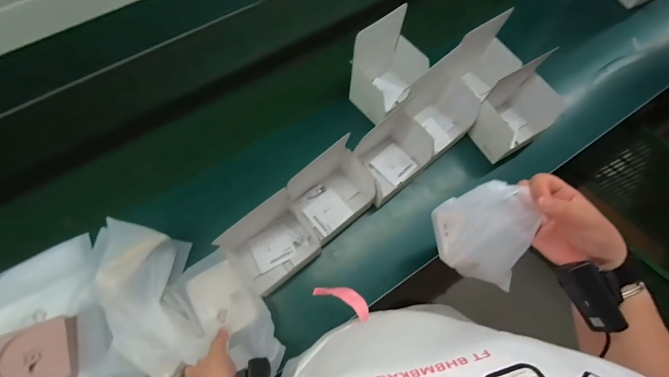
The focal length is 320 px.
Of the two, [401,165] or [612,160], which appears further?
[612,160]

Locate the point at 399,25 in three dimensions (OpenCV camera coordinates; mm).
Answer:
(141, -353, 695)

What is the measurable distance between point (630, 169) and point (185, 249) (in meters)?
1.671

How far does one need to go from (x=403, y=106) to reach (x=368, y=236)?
0.918 feet

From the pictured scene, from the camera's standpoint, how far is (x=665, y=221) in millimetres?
1314

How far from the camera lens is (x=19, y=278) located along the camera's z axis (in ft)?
1.990

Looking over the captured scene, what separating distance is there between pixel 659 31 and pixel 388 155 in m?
0.961

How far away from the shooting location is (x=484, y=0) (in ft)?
4.278

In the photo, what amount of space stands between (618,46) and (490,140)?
74.4cm

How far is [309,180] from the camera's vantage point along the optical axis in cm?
70.1

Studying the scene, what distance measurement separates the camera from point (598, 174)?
1.439m

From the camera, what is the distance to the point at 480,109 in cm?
69.7

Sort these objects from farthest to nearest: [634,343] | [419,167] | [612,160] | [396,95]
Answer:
[612,160], [396,95], [419,167], [634,343]

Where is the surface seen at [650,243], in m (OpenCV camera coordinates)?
(1.388, 0.242, 1.411)

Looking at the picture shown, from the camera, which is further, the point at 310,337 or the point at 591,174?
the point at 591,174

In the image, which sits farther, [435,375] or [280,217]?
[280,217]

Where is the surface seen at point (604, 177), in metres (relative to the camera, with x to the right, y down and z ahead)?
(1.198, -0.049, 1.426)

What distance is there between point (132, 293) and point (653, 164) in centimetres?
172.7

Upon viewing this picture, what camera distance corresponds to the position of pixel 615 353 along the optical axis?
1.142 ft

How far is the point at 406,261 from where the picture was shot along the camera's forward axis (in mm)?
715

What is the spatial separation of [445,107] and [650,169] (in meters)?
1.089

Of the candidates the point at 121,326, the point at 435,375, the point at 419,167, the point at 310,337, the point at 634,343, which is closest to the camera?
the point at 435,375

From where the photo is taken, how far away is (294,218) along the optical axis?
68.2cm
